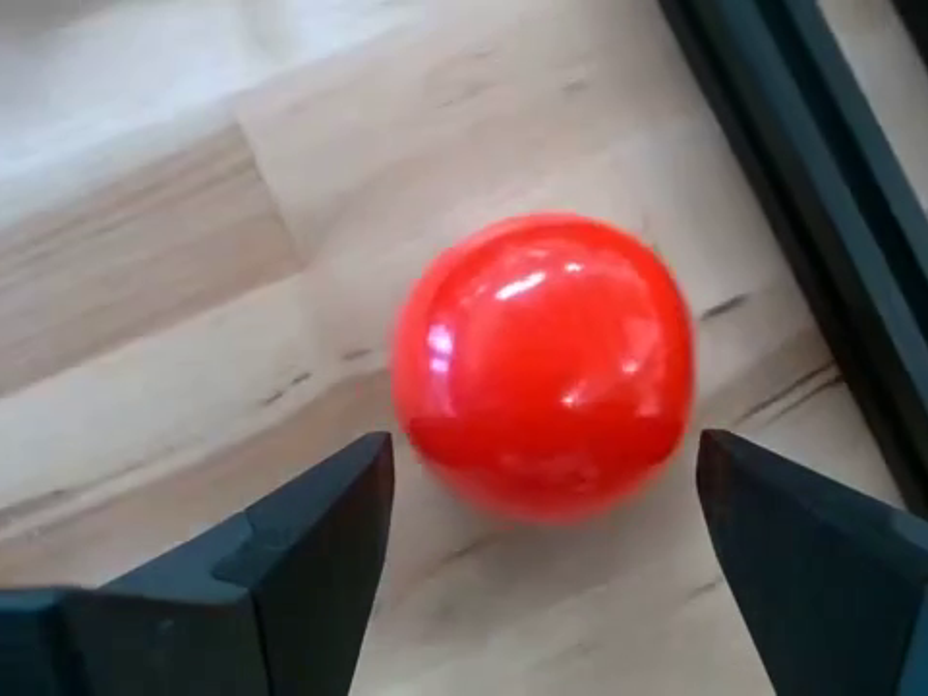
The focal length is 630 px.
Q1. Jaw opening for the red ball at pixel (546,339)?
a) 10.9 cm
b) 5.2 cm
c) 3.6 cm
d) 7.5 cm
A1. b

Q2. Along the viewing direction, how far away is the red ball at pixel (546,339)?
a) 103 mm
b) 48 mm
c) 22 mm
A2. a

